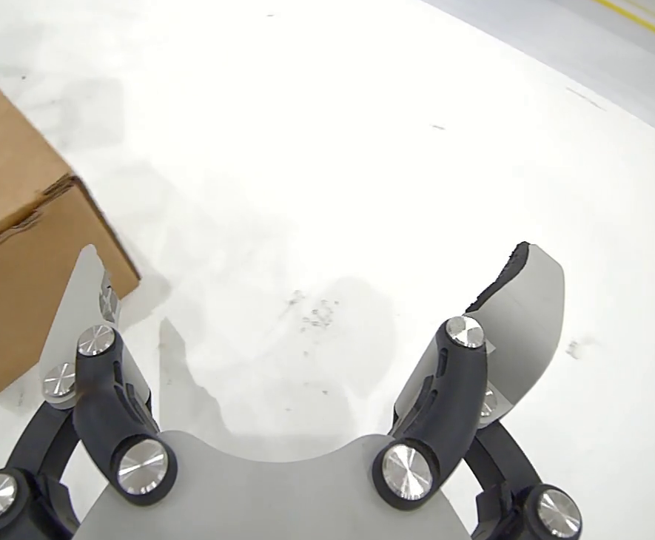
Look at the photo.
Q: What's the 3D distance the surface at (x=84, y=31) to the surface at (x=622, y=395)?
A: 43.5 centimetres
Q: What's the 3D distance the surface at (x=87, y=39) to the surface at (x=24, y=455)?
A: 30.7 centimetres
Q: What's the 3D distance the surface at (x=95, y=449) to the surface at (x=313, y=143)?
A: 20.4 centimetres
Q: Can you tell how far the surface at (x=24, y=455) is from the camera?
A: 7.0 centimetres
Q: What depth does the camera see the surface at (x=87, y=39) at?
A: 24.1 centimetres
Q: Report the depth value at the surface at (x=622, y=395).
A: 19.3 centimetres
